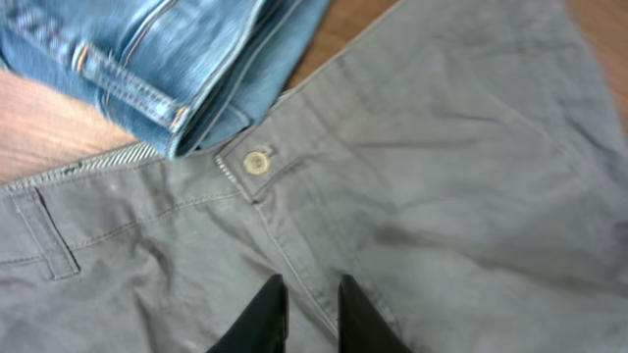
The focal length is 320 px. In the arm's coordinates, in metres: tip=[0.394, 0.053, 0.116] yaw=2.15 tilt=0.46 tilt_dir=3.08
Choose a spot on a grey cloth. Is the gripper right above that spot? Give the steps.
Grey cloth: at (430, 181)
Where the gripper would land: (260, 209)
Error right in the image ≈ 0.136 m
Error up in the image ≈ 0.016 m
Image right, in the arm's axes = (cos(yaw), sin(yaw)) = (cos(2.15), sin(2.15)) = (-0.547, 0.837)
Image up, in the arm's axes = (-sin(yaw), cos(yaw)) = (-0.837, -0.547)
Move = error right · image right + error up · image up = 0.136 · (-0.547, 0.837) + 0.016 · (-0.837, -0.547) = (-0.088, 0.105) m
New position = tip + move = (0.394, 0.053) + (-0.088, 0.105) = (0.306, 0.158) m
Length of the move = √((-0.088)² + 0.105²) = 0.137 m
Lined up (within 0.02 m)? 0.137 ≥ 0.02, so no
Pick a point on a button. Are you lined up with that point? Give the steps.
Button: at (256, 160)
Where the gripper would land: (260, 209)
Error right in the image ≈ -0.002 m
Error up in the image ≈ 0.034 m
Image right, in the arm's axes = (cos(yaw), sin(yaw)) = (cos(2.15), sin(2.15)) = (-0.547, 0.837)
Image up, in the arm's axes = (-sin(yaw), cos(yaw)) = (-0.837, -0.547)
Move = error right · image right + error up · image up = -0.002 · (-0.547, 0.837) + 0.034 · (-0.837, -0.547) = (-0.027, -0.020) m
New position = tip + move = (0.394, 0.053) + (-0.027, -0.020) = (0.367, 0.033) m
Length of the move = √((-0.027)² + (-0.020)²) = 0.034 m
Lined up (within 0.02 m)? 0.034 ≥ 0.02, so no
